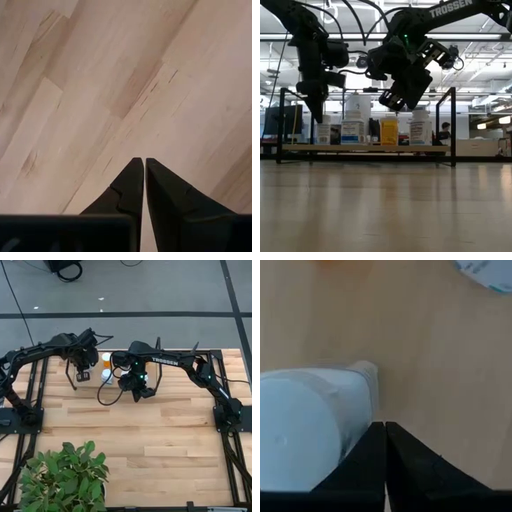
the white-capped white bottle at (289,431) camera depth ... 8 centimetres
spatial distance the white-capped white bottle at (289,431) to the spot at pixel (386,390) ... 9 centimetres
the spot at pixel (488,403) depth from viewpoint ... 16 centimetres
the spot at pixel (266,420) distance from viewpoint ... 8 centimetres
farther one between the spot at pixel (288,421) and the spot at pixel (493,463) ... the spot at pixel (493,463)
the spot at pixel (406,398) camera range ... 17 centimetres
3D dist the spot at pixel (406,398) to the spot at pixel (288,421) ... 9 centimetres
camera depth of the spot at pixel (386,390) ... 17 centimetres
